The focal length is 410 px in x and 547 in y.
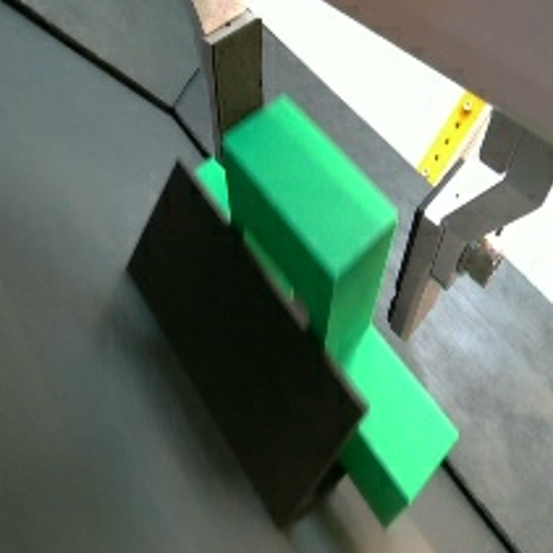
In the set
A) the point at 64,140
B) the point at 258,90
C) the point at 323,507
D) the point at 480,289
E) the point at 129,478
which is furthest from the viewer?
the point at 480,289

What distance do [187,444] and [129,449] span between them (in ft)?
0.081

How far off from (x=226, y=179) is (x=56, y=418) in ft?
0.278

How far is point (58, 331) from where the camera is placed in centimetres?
14.2

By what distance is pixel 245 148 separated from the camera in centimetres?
15.0

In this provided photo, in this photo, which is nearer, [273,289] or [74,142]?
[273,289]

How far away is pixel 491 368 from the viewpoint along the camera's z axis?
1.227ft

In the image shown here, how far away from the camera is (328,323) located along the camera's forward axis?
5.55 inches

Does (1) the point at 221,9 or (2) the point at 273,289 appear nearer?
(1) the point at 221,9

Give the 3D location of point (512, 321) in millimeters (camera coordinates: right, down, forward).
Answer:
(236, 33, 401)

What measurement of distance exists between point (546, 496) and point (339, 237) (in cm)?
31.1

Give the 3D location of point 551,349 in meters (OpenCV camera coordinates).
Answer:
(0.269, 0.054, 0.388)

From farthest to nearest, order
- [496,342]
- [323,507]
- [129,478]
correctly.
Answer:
1. [496,342]
2. [323,507]
3. [129,478]

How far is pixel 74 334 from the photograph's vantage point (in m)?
0.147

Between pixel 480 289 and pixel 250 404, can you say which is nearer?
pixel 250 404

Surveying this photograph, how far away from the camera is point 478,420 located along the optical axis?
34.9cm

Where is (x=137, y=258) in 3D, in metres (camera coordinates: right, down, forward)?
(-0.066, -0.006, 0.199)

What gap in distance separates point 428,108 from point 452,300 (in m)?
0.250

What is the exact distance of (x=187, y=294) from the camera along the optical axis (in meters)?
0.181

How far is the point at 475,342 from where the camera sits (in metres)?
0.387

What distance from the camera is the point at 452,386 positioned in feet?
1.191

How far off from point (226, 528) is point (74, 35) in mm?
398

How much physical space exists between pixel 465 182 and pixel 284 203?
0.195ft
